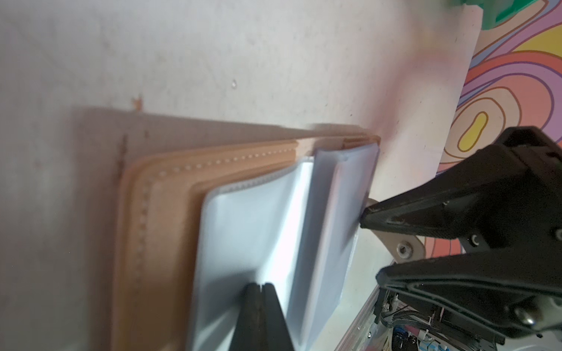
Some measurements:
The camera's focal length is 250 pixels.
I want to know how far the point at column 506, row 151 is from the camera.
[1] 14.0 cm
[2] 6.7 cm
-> 1
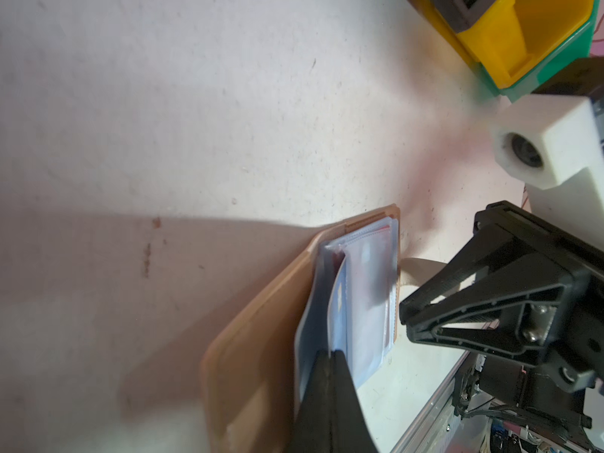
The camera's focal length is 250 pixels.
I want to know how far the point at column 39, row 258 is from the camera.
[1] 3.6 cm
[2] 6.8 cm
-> 2
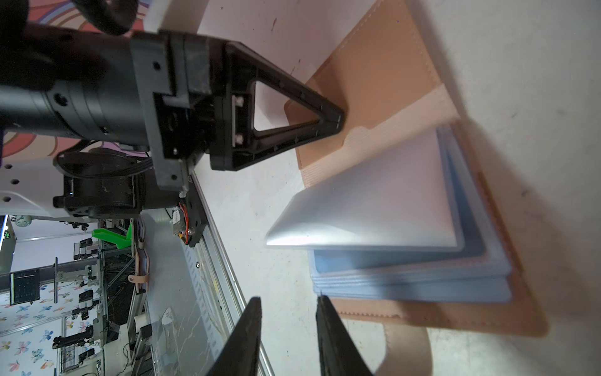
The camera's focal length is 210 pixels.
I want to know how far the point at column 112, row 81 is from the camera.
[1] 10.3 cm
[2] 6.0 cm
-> 1
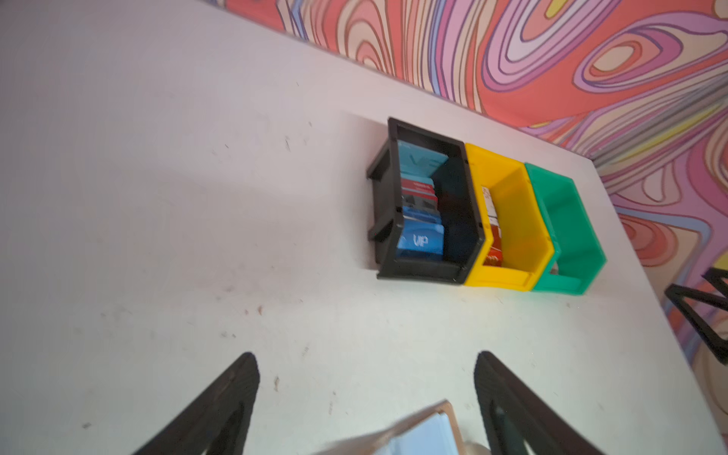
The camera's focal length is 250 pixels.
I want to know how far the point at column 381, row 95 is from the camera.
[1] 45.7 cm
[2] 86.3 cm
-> 1
